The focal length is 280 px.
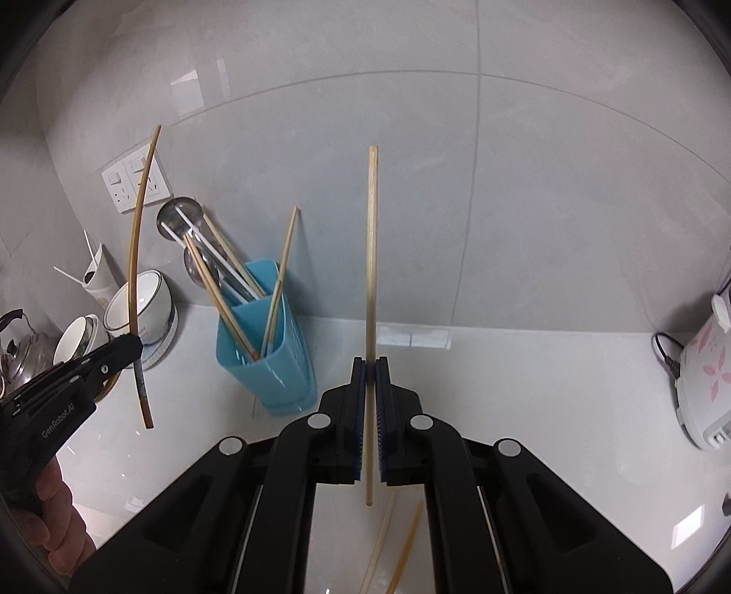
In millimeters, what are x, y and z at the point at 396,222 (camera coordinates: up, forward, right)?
(83, 296, 27)

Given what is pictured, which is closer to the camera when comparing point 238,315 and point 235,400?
point 238,315

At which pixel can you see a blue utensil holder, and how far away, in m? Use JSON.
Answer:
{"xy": [270, 366], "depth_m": 0.254}

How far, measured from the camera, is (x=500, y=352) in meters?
0.37

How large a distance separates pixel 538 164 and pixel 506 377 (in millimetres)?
272

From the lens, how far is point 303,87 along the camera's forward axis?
19.8 cm

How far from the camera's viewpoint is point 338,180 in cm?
26.8

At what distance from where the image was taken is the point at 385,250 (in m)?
0.33

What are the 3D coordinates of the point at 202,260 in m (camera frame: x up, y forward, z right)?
(0.046, 0.287, -0.200)

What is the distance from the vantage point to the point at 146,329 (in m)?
0.37

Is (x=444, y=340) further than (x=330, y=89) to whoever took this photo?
Yes

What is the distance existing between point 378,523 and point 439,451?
0.879 ft

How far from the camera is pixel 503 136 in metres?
0.20

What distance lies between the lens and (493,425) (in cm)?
30.3

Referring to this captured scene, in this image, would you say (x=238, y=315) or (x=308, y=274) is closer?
(x=238, y=315)

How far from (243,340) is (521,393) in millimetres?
361

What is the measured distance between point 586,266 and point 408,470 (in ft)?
1.15

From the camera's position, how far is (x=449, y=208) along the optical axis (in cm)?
27.1
